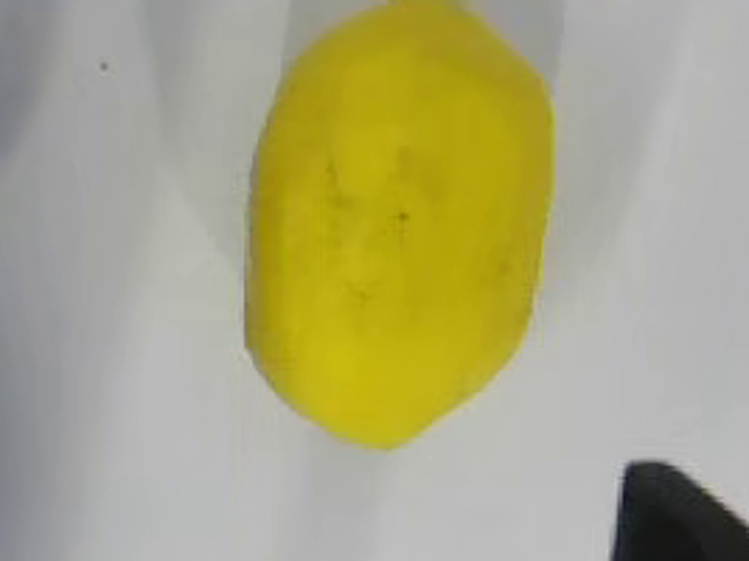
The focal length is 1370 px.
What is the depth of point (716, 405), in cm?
24.2
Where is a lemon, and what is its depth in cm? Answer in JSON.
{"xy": [402, 214], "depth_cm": 19.4}
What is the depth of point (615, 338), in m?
0.241
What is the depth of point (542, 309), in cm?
24.1
